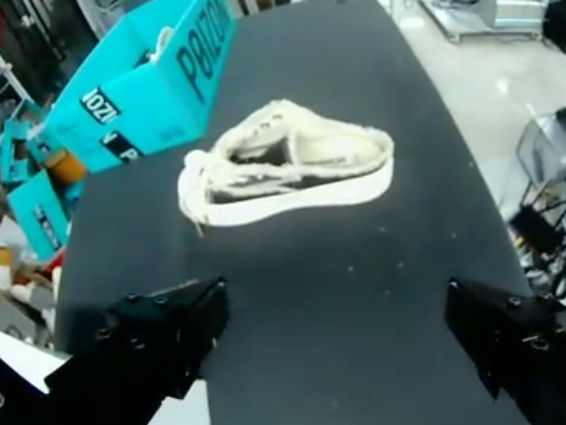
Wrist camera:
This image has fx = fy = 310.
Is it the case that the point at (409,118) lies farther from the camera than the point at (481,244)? Yes
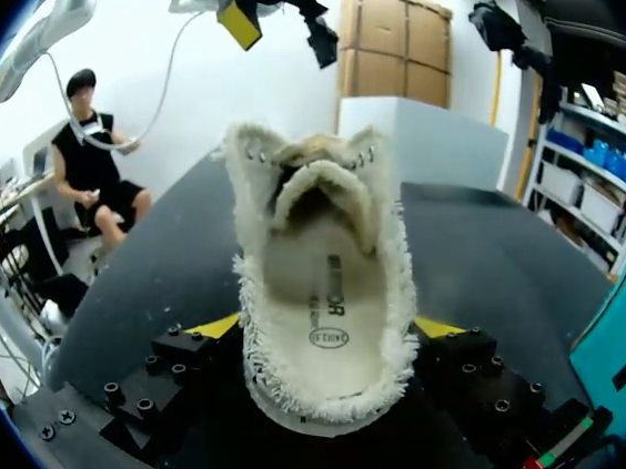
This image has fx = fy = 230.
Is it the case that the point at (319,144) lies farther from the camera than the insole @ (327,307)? Yes
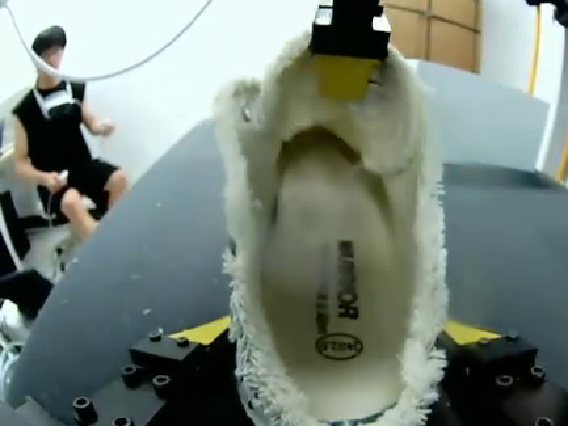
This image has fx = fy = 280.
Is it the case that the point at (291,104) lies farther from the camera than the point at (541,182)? No
